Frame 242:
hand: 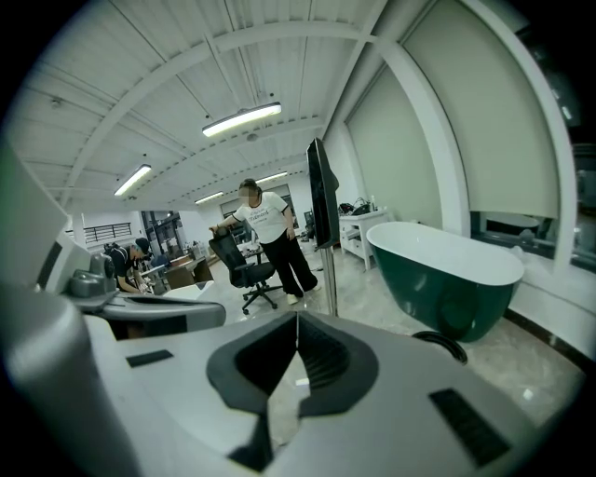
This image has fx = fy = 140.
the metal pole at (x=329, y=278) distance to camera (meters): 0.38
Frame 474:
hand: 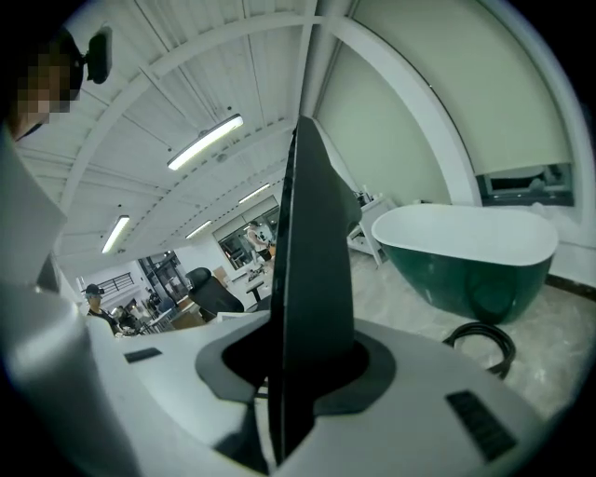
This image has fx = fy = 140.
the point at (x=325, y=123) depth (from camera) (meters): 1.97
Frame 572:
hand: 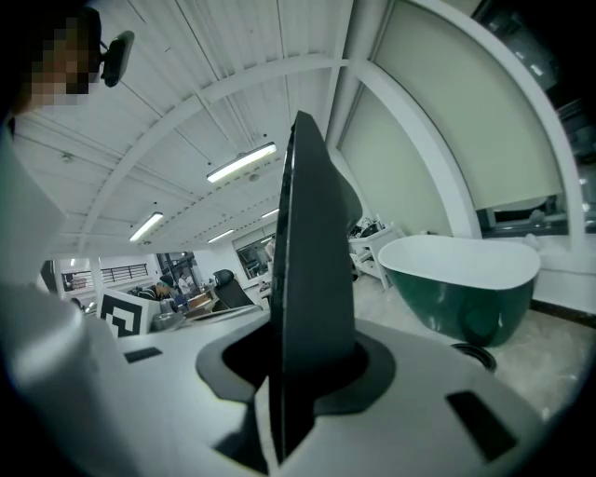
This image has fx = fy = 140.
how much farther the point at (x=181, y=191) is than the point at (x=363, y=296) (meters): 0.32
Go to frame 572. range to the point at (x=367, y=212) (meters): 2.47
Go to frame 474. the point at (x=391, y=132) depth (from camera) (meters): 1.10
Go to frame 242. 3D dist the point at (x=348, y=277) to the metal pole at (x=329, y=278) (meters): 1.64
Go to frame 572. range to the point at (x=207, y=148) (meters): 1.64
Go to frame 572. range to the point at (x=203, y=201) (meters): 2.77
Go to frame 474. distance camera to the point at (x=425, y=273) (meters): 0.69
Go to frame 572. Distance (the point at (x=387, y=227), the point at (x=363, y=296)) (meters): 1.02
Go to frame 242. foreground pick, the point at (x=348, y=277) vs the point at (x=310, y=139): point at (x=348, y=277)
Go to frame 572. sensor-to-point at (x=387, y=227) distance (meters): 1.72
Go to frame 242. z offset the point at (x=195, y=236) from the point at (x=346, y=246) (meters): 2.77
